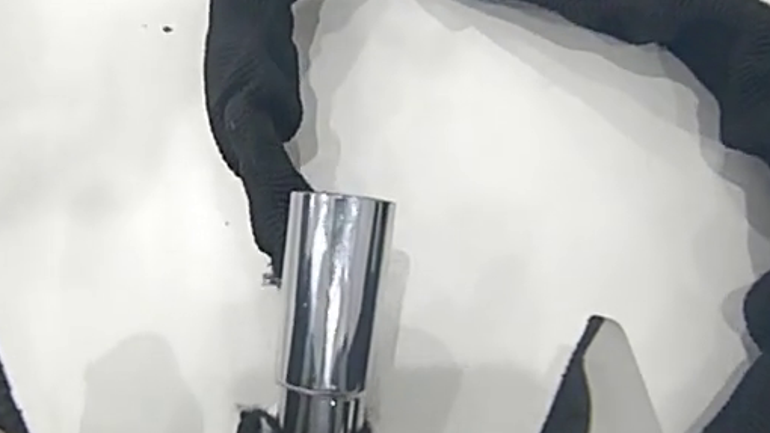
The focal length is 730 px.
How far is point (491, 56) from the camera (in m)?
0.17
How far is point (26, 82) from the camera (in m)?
0.20
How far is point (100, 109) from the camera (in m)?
0.19
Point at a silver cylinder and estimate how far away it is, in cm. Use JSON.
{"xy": [337, 237], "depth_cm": 11.8}
